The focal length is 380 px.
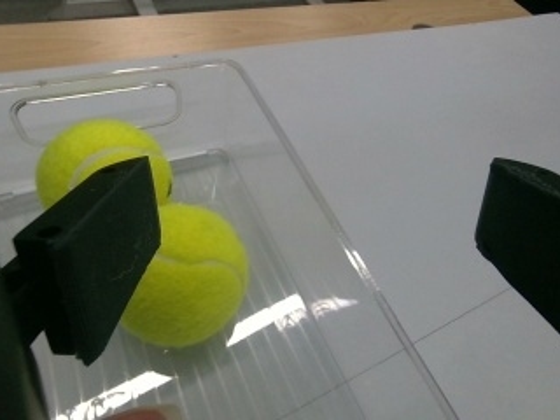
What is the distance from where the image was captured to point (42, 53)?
0.350m

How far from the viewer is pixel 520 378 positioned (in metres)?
0.225

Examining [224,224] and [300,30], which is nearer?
[224,224]

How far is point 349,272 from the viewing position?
0.172m

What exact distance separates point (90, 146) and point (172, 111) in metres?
0.100

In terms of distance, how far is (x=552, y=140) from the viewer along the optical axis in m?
0.376

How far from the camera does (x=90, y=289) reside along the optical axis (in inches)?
2.80

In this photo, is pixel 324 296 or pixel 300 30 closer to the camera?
pixel 324 296

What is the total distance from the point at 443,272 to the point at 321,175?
0.112m

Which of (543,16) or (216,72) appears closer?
(216,72)

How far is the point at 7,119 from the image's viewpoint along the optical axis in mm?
203

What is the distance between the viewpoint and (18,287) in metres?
0.067

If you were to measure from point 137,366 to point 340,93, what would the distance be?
280 millimetres

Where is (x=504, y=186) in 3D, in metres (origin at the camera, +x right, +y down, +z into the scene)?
(0.051, -0.005, 0.084)

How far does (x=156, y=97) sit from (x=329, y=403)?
0.769 feet

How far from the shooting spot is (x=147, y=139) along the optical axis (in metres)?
0.196

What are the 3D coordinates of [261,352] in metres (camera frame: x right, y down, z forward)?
(-0.010, 0.077, 0.205)
